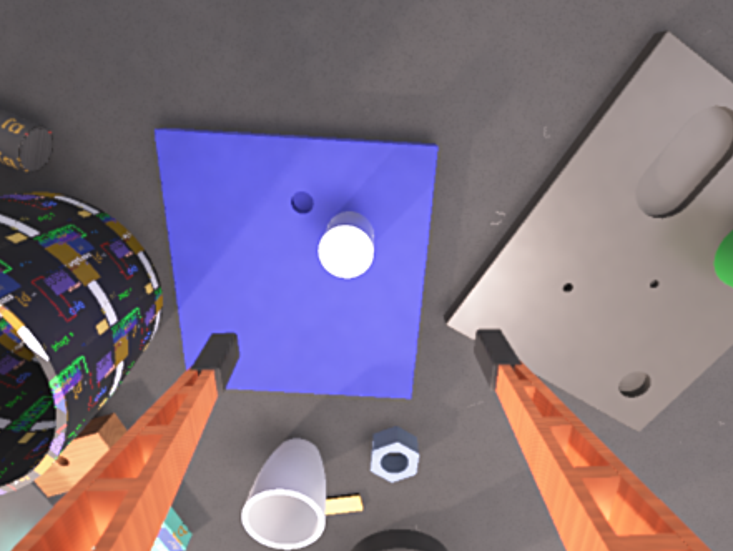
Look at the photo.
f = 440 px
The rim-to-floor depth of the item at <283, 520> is 52 mm.
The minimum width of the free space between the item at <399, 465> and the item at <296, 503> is 33 mm.
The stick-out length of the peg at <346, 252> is 30 mm.
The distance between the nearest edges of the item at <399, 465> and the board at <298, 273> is 34 mm.
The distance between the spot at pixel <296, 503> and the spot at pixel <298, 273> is 174 mm.
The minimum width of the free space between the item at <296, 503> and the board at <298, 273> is 45 mm.
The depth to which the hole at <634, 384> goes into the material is 7 mm.
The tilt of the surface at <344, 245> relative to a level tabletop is 0°.
